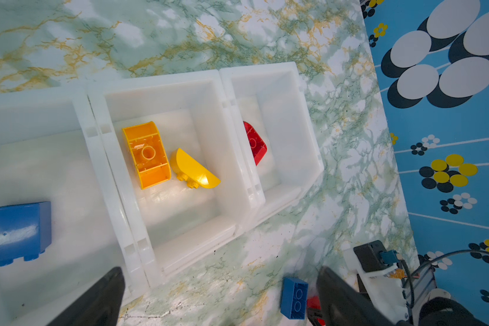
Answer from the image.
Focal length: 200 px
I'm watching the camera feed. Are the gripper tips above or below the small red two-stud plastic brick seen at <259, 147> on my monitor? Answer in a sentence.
In the camera image, the gripper tips are below the small red two-stud plastic brick seen at <259, 147>.

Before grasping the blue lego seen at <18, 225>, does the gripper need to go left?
Yes.

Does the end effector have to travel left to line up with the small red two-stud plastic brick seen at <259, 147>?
No.

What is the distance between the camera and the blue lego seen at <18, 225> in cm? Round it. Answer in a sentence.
The picture puts the blue lego seen at <18, 225> at a depth of 16 centimeters.

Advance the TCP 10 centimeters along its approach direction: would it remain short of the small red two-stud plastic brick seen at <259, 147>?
Yes.

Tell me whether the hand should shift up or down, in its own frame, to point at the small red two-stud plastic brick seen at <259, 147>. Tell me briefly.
Shift down.

